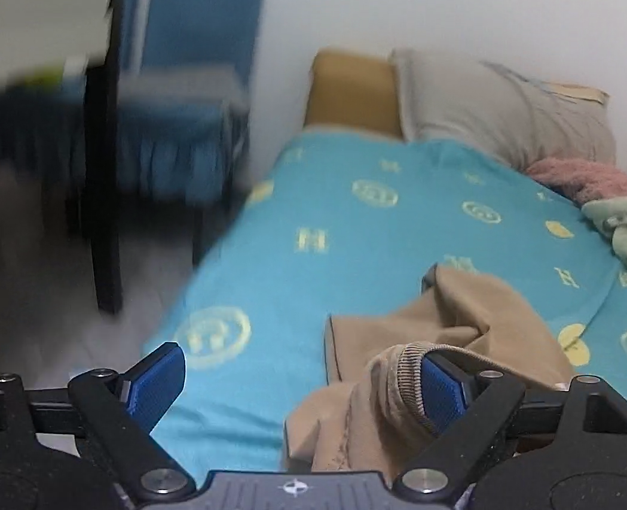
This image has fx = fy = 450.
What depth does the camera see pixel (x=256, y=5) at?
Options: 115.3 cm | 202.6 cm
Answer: 115.3 cm
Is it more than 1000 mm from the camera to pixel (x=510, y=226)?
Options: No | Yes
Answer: No
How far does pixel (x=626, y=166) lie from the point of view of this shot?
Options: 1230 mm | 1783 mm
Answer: 1230 mm
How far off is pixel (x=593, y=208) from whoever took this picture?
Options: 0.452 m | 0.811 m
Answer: 0.811 m
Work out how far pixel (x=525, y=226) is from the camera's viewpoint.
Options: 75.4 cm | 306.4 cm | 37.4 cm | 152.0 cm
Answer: 75.4 cm
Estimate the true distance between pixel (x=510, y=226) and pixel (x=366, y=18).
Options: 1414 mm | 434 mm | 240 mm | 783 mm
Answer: 783 mm
